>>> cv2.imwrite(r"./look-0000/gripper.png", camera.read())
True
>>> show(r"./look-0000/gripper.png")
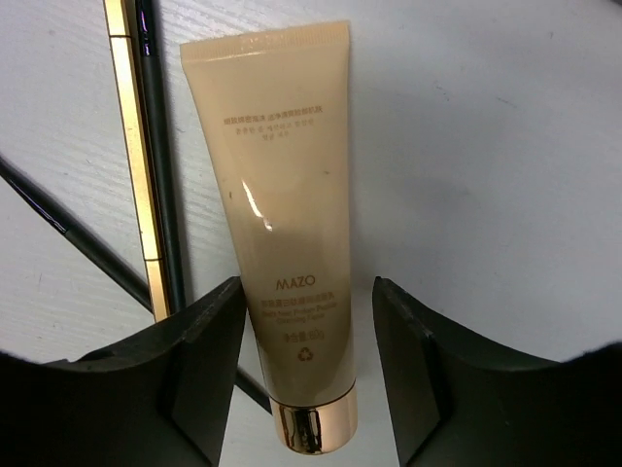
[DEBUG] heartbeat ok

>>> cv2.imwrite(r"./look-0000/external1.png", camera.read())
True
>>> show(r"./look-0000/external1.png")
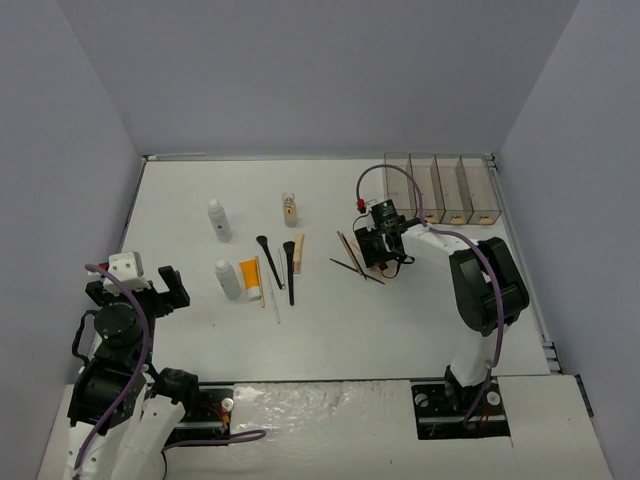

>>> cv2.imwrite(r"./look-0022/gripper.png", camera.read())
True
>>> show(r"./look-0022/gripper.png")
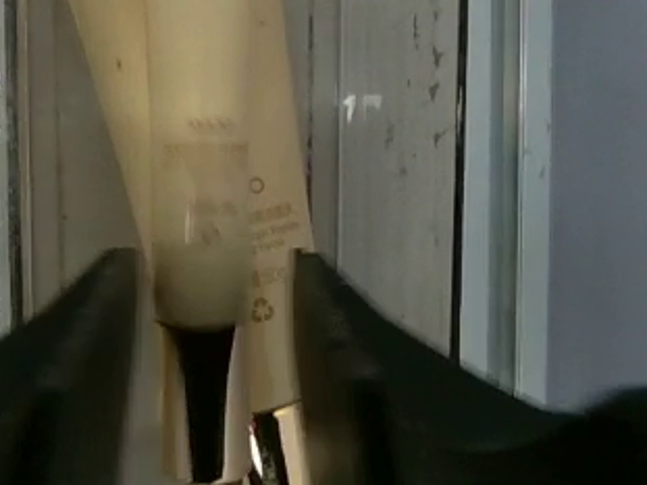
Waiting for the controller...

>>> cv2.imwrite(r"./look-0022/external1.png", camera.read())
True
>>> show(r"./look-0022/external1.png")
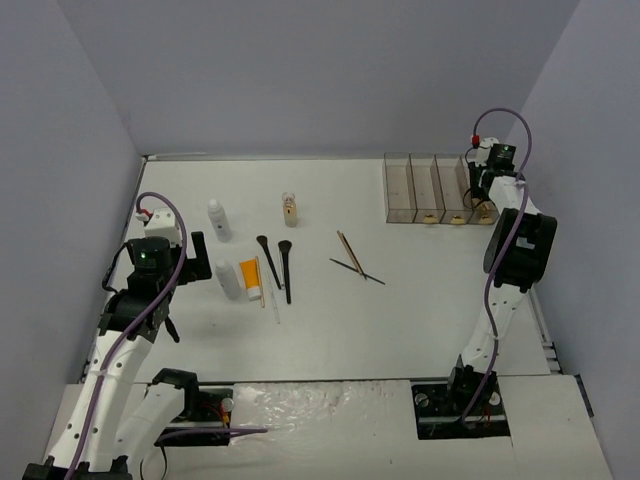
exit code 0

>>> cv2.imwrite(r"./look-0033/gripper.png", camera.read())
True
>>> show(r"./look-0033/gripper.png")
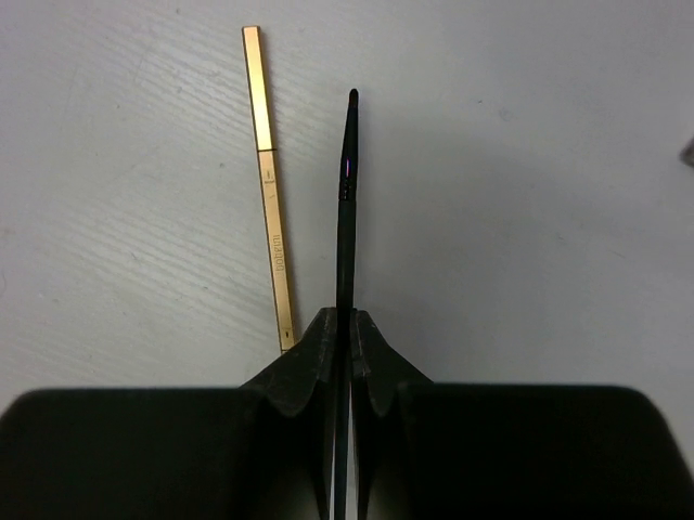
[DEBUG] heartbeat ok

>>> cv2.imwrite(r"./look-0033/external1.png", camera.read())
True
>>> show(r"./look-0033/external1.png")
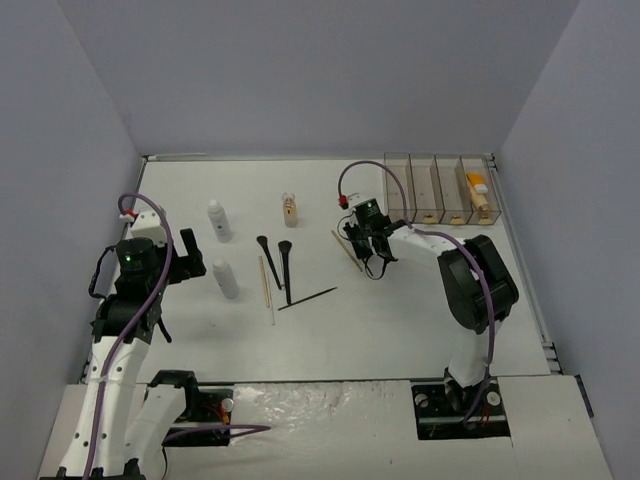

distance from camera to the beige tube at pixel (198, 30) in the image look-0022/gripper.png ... 14 centimeters.
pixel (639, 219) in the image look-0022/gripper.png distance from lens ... 24 centimeters.
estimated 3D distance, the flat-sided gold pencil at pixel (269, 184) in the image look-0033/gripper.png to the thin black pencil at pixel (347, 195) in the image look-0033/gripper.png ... 3 centimeters.
